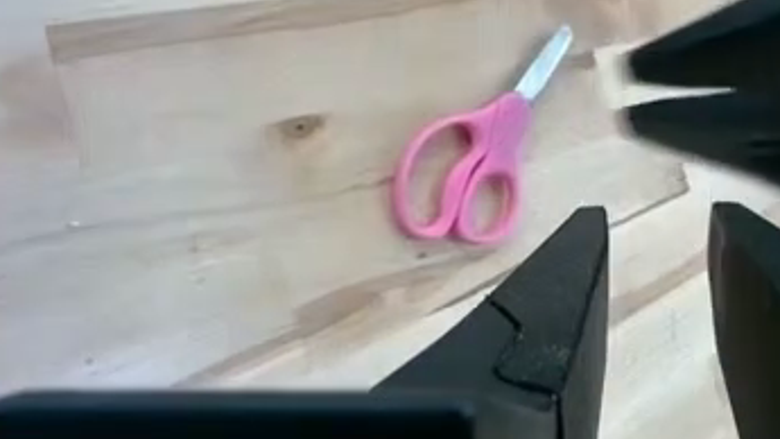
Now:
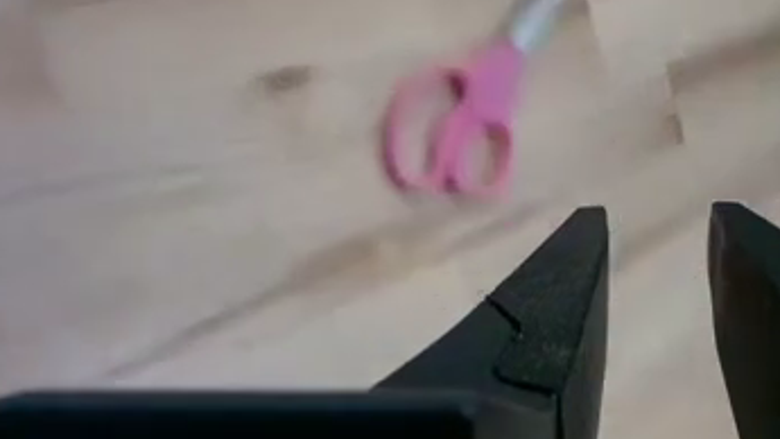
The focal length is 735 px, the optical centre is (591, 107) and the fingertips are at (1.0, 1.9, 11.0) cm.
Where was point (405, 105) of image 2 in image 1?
[415, 155]
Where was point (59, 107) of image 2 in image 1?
[76, 153]
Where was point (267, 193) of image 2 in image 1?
[278, 240]
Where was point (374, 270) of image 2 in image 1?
[382, 318]
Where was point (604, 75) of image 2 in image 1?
[609, 129]
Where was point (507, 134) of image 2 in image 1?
[513, 183]
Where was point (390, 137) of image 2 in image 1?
[399, 187]
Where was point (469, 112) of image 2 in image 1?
[476, 161]
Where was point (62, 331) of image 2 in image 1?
[71, 369]
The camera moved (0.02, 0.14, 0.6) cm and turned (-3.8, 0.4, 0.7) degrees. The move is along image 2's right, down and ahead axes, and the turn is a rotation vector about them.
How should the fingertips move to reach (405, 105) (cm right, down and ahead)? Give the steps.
Same point in image 1: (415, 155)
Lens distortion: small
Without the rotation = (415, 155) rotated by (3.8, -0.4, -0.7) degrees = (410, 108)
Disparity in x = 410 - 405 = 5 px, too small to triangulate
Estimated depth ≈ 28.8 cm
Right of the camera = (x - centre x) × depth / focal length = (405 - 591) × 28.8 / 735 = -7.3 cm
Down from the camera = (y - centre y) × depth / focal length = (105 - 107) × 28.8 / 735 = -0.1 cm
From the fingertips = (right, down, depth) - fingertips = (-7.3, -0.1, 28.8) - (1.0, 1.9, 11.0) = (-8.3, -2.0, 17.8) cm
Between the fingers? no
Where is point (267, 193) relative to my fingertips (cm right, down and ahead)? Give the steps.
Same point in image 1: (278, 240)
Lens distortion: small
Without the rotation = (278, 240) rotated by (3.8, -0.4, -0.7) degrees = (276, 194)
Disparity in x = 276 - 267 = 9 px, too small to triangulate
Estimated depth ≈ 24.8 cm
Right of the camera = (x - centre x) × depth / focal length = (267 - 591) × 24.8 / 735 = -10.9 cm
Down from the camera = (y - centre y) × depth / focal length = (193 - 107) × 24.8 / 735 = 2.9 cm
From the fingertips = (right, down, depth) - fingertips = (-10.9, 2.9, 24.8) - (1.0, 1.9, 11.0) = (-11.9, 1.0, 13.8) cm
Between the fingers? no
